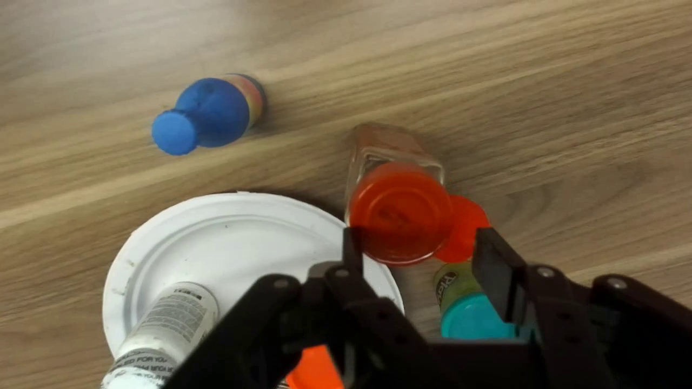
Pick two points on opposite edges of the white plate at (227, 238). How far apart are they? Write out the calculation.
Physical span ≈ 16.7 cm
Edge pixels: (104, 293), (329, 214)
Span in the image = √((329 - 104)² + (293 - 214)²) = 238 px
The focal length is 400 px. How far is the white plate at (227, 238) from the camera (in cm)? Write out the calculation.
Depth = focal length · physical span / span in the image = 400 · 16.7 / 238 = 28.1 cm
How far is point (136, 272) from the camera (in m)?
0.273
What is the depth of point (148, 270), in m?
0.279
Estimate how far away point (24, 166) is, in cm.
26.4
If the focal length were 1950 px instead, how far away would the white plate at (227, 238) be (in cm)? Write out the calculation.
Depth = focal length · physical span / span in the image = 1950 · 16.7 / 238 = 136.8 cm
